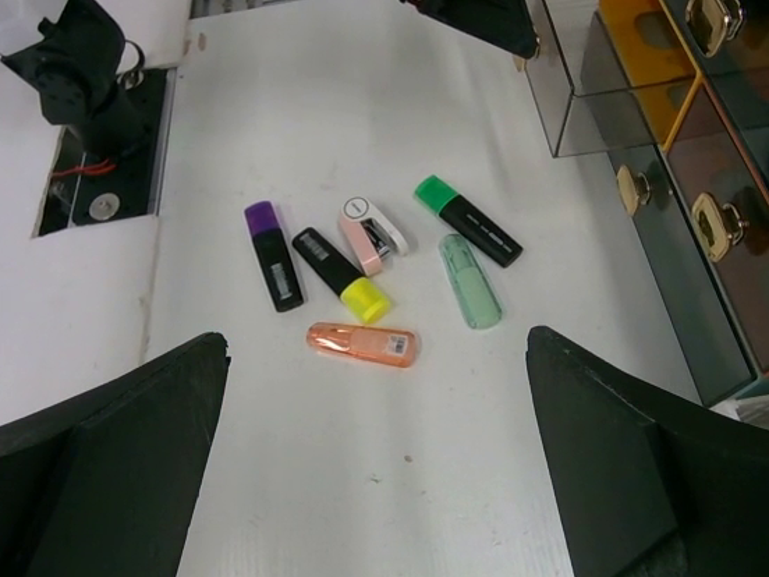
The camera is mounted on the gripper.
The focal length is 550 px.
### Would the claim 'the gold handle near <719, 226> sits to the left of the green highlighter near <481, 310> from the camera's view' be accurate?
No.

### Which way, rightward or leftward in the camera's view, must the gold handle be slid to knock into the green highlighter near <481, 310>?
Leftward.

